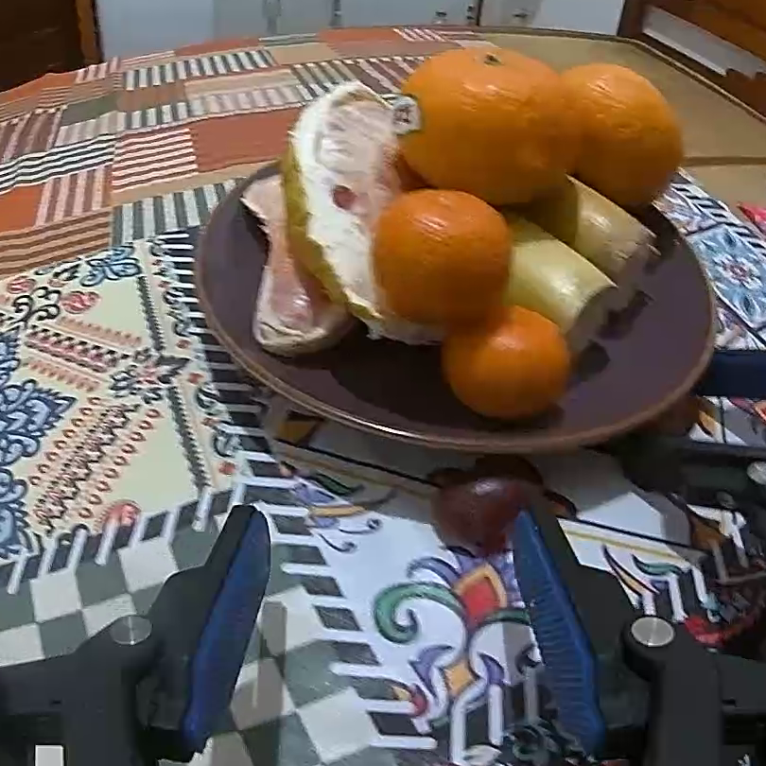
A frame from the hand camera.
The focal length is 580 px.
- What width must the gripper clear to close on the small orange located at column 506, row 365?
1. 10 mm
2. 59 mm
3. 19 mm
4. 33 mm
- 4
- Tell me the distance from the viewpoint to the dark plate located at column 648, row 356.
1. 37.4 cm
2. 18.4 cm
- 2
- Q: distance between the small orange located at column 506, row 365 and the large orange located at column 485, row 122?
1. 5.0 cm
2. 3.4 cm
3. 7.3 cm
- 3
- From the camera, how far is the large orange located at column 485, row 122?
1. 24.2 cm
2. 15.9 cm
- 2
